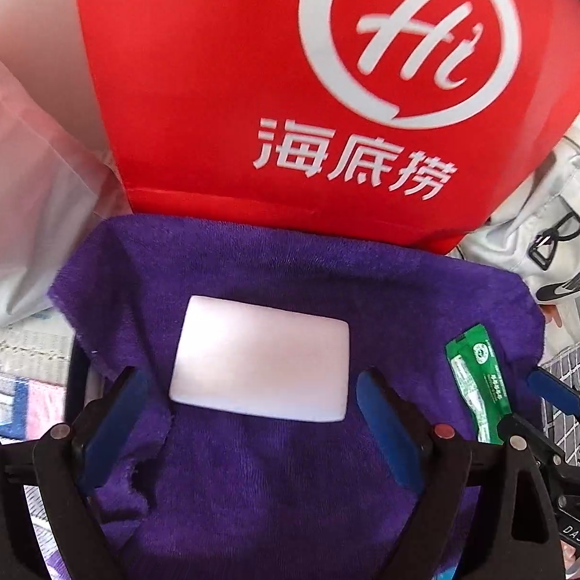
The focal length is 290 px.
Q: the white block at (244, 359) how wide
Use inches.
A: roughly 2.0 inches
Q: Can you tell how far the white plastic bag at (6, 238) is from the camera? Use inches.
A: roughly 3.9 inches
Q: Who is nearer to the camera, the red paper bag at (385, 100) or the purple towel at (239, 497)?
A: the red paper bag
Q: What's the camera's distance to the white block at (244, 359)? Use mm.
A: roughly 129 millimetres
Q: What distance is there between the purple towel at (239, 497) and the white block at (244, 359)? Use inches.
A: roughly 3.1 inches
